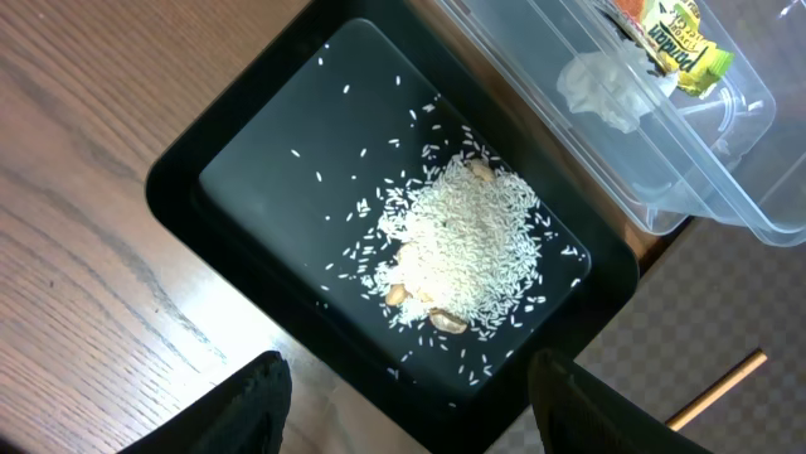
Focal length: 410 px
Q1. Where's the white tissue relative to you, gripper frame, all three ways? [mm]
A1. right 115 millimeters, up 39 millimeters, forward 180 millimeters

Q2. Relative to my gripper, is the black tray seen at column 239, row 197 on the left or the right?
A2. left

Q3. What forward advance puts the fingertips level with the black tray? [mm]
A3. 181 millimeters

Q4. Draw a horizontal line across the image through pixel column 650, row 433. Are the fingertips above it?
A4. yes

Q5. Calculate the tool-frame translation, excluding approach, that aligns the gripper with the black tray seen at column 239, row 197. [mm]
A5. left 110 millimeters, down 29 millimeters

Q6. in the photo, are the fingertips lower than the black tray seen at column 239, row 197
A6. yes

